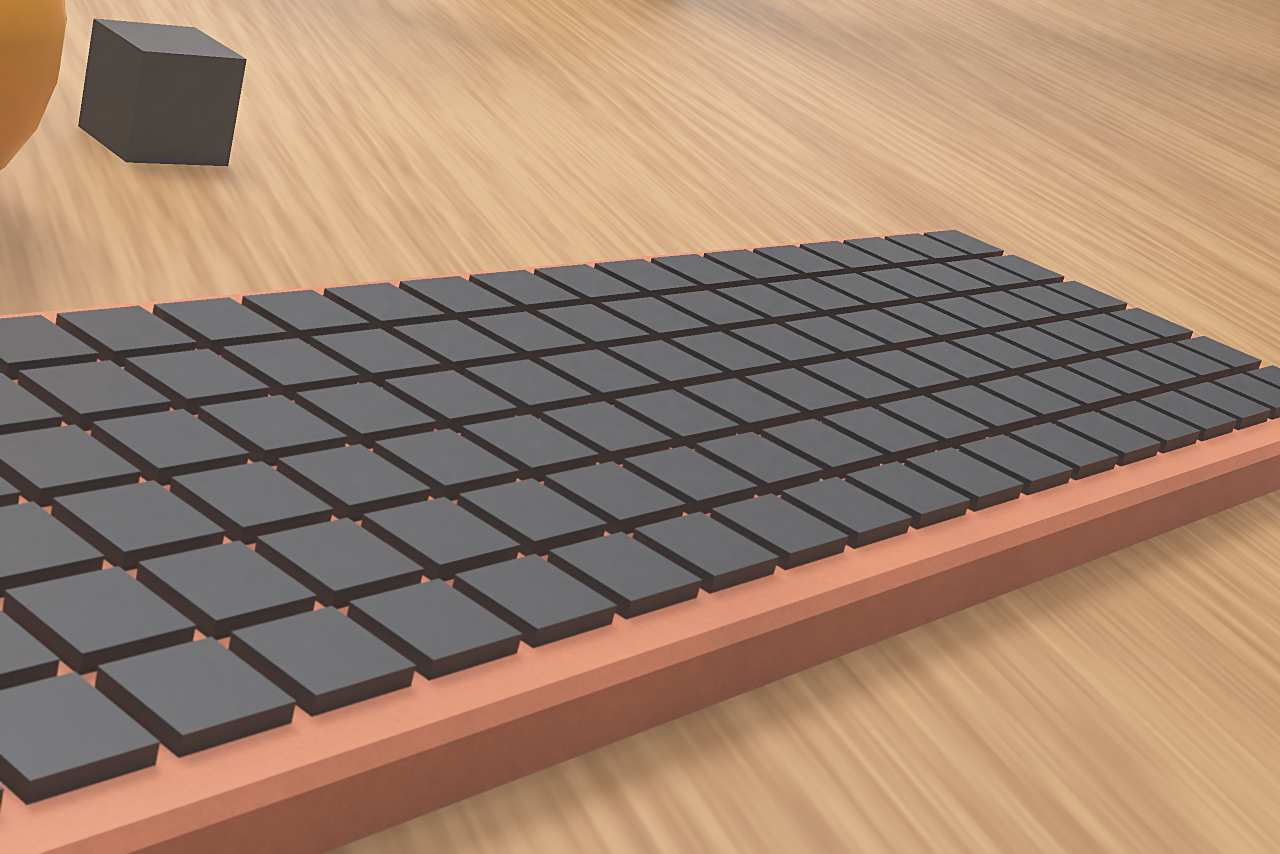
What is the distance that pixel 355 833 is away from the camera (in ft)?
0.748

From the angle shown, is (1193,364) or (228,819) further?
(1193,364)

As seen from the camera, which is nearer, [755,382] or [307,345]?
[307,345]

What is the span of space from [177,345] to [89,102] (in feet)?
0.587

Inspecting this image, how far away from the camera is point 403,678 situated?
0.784 ft

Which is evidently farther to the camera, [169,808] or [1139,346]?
[1139,346]

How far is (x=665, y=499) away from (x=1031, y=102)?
0.621m

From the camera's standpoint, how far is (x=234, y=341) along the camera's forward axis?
327 mm

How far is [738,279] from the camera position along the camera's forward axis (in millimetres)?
434

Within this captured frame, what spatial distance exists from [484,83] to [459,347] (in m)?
0.306

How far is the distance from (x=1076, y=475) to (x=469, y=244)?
165 millimetres

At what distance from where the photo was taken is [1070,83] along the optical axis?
969 millimetres

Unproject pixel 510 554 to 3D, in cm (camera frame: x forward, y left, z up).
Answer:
(27.8, 1.8, -1.8)

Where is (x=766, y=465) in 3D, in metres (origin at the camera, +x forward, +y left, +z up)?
(0.332, -0.021, -0.007)

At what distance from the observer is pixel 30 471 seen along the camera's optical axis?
263 millimetres

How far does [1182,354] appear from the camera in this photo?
0.467 meters

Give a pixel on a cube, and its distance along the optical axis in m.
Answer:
[161,93], 0.459 m

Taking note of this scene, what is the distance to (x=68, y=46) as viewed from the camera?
550 mm
